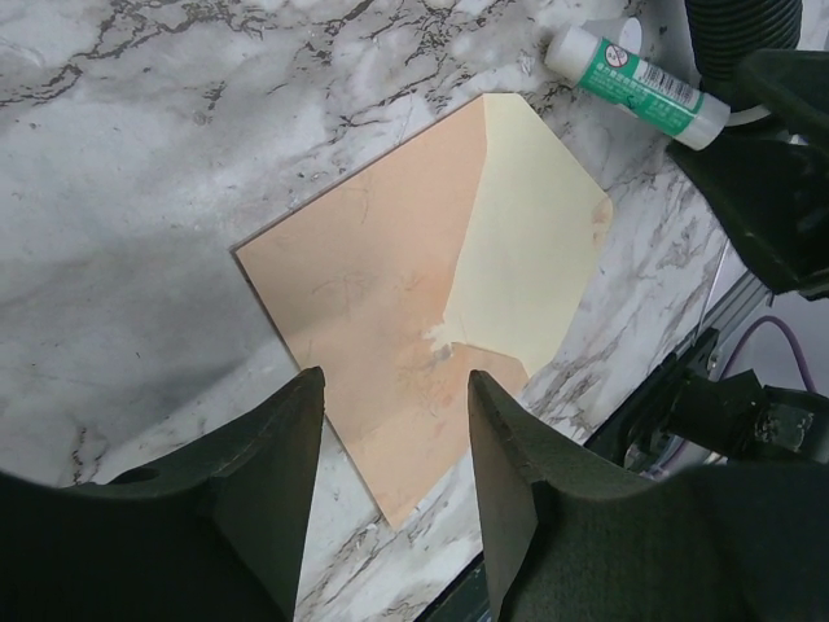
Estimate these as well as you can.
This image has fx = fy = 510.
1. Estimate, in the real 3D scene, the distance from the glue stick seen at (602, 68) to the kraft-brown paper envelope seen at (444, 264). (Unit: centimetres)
10.4 centimetres
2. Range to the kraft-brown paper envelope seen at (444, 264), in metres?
0.210 metres
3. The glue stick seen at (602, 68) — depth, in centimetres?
20.7 centimetres
